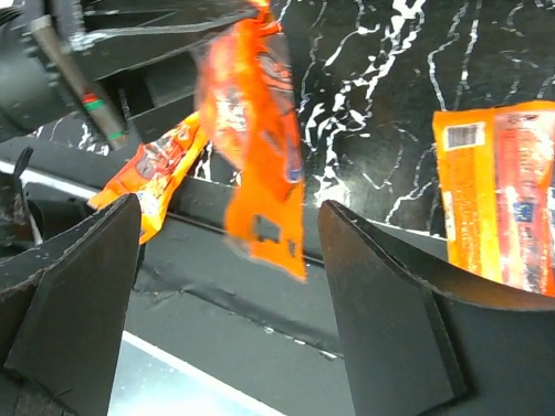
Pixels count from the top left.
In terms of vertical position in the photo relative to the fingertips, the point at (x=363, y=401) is further down.
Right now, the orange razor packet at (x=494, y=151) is 21 cm from the gripper tips.
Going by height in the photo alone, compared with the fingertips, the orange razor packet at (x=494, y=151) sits higher.
